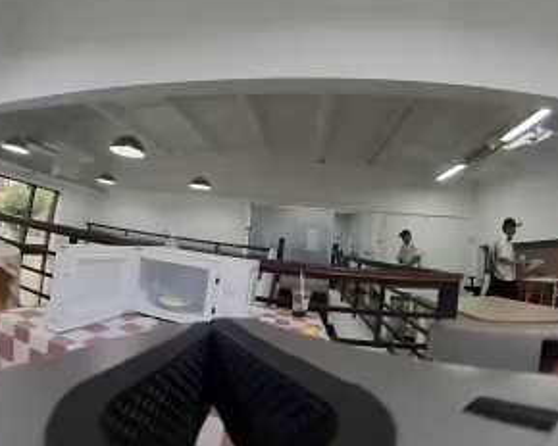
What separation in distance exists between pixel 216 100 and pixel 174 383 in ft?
12.44

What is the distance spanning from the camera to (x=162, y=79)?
181.0 centimetres

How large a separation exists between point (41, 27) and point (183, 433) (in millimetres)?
3765

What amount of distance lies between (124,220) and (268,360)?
5.74 meters

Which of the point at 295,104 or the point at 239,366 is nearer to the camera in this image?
the point at 239,366

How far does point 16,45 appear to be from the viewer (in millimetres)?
1993

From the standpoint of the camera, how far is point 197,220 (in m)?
5.24

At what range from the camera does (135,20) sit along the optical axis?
6.153 ft

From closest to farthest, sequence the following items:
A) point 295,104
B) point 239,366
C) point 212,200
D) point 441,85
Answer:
point 239,366
point 441,85
point 295,104
point 212,200

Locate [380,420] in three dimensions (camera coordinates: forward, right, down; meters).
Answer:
(0.060, 0.024, 0.043)

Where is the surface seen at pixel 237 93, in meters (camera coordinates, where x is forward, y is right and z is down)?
(1.900, -0.263, -0.913)

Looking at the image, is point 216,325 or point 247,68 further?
point 247,68

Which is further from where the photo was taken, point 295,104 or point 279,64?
point 295,104

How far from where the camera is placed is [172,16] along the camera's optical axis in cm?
185.2

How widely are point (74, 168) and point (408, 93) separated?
212.42 inches

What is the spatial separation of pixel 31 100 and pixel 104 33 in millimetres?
1027

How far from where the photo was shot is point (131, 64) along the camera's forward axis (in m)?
1.85

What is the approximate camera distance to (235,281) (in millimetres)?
924

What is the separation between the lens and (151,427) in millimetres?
72

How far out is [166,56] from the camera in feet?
5.99

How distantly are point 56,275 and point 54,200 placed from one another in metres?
5.33

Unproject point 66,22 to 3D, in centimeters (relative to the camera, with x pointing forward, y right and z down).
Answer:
(194.3, -204.1, -201.8)

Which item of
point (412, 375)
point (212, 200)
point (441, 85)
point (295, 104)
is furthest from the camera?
point (212, 200)
